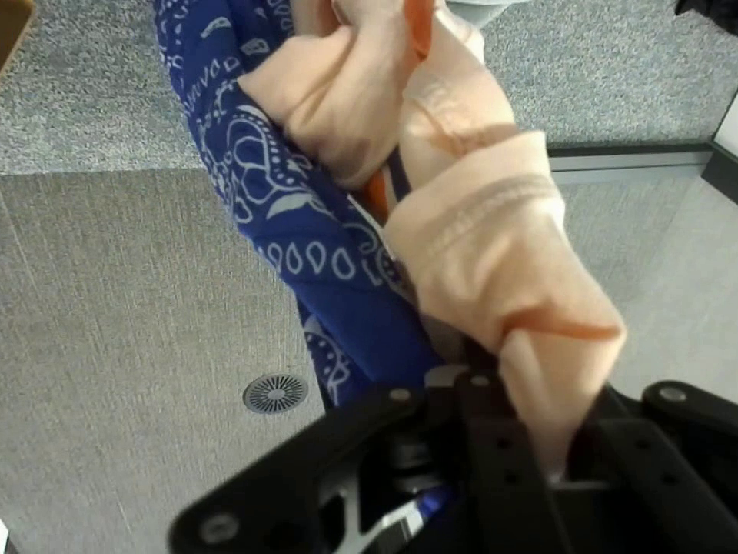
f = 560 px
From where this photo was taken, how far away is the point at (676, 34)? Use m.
Estimated at 1.41 metres.
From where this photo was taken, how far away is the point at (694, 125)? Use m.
Estimated at 1.63 metres.
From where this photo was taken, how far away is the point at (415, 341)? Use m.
Estimated at 0.15 metres.
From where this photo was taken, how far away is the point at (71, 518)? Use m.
Estimated at 2.33 metres.
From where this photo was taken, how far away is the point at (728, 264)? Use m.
Estimated at 2.10 metres.
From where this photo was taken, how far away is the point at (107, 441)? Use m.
Estimated at 2.07 metres.
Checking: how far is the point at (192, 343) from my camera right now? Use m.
Estimated at 1.85 metres.
